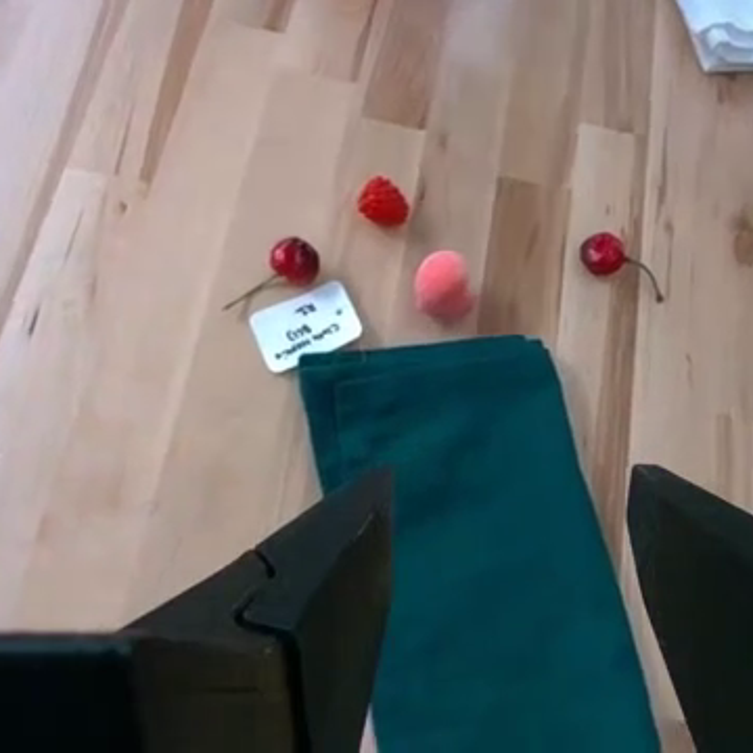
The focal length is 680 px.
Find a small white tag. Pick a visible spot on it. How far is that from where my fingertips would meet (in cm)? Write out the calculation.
Where the fingertips would meet: pixel (525, 501), depth: about 11.0 cm
Small white tag: pixel (312, 323), depth: about 34.0 cm
Ahead = object depth - fingertip depth = 34.0 - 11.0 = 23.0 cm
Right of the fingertips: about -8.5 cm
Down from the fingertips: about -4.9 cm
Total distance = sqrt(ahead^2 + right^2 + down^2) = sqrt(23.0^2 + (-8.5)^2 + (-4.9)^2) = 25.0 cm
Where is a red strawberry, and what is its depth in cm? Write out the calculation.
Location: (381, 201)
Edge pixels: (364, 185), (401, 222)
Apparent size = sqrt((401 - 364)^2 + (222 - 185)^2) = 52 px
Actual size: about 2.6 cm
Distance from the camera = focal length * actual size / apparent size = 680 * 2.6 / 52 = 34.0 cm
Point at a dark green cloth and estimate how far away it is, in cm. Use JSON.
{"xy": [511, 676], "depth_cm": 30.1}
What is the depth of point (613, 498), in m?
0.343
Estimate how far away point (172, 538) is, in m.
0.303
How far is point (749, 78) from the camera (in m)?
0.441
